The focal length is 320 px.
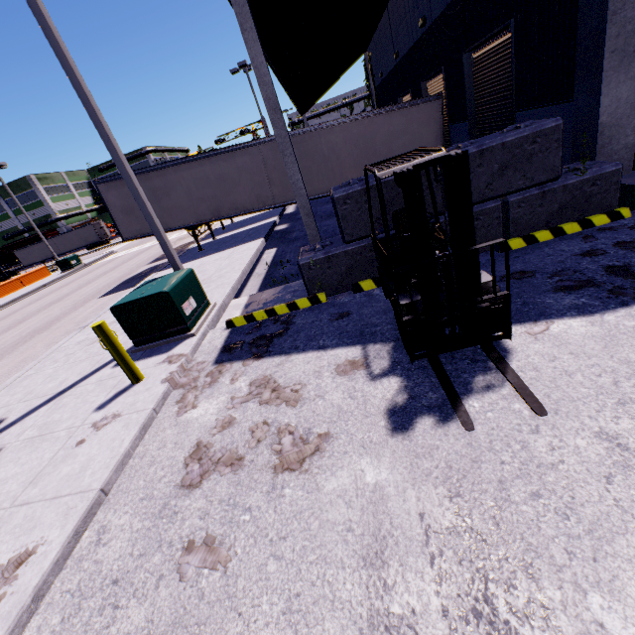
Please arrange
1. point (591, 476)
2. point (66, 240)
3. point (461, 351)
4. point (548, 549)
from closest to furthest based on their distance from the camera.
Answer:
point (548, 549) < point (591, 476) < point (461, 351) < point (66, 240)

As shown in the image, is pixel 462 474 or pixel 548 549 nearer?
pixel 548 549

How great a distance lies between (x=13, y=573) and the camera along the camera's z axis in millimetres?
2926

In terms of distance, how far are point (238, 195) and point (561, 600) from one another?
15292mm

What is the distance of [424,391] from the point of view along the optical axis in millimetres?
3512

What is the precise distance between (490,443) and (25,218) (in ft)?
288

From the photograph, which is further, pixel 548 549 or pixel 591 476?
pixel 591 476

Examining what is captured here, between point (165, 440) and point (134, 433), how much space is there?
1.53 ft

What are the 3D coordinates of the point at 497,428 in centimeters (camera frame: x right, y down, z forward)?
(163, 100, 287)

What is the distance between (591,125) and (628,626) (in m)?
7.69

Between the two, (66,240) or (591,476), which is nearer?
(591,476)

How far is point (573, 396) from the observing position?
291 centimetres

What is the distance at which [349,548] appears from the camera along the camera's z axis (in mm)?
2391

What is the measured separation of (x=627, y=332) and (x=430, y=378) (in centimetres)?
207

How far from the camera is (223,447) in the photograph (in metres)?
3.71

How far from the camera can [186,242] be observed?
22.8 m

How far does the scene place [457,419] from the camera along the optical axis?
121 inches

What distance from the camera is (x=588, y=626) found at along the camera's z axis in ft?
5.61

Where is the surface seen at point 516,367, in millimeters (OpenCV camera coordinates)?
(2133, 537, 3404)

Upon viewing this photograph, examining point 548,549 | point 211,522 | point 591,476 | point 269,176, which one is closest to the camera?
point 548,549

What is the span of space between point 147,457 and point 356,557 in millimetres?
2914

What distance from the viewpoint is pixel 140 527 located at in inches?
123

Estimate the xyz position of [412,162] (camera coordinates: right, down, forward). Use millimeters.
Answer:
(1099, -1802, 3684)
